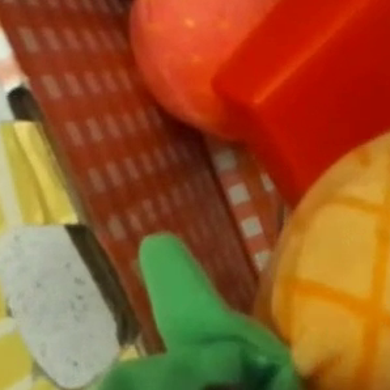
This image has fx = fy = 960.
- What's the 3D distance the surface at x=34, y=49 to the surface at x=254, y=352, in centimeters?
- Around 8.1 centimeters
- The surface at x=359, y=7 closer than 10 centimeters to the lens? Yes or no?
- No
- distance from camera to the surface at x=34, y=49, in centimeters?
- Around 21.0 centimeters
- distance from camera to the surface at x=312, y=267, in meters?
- Around 0.181 meters
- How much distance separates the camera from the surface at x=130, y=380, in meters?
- Around 0.162 meters
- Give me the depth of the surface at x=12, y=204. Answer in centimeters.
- Around 19.8 centimeters
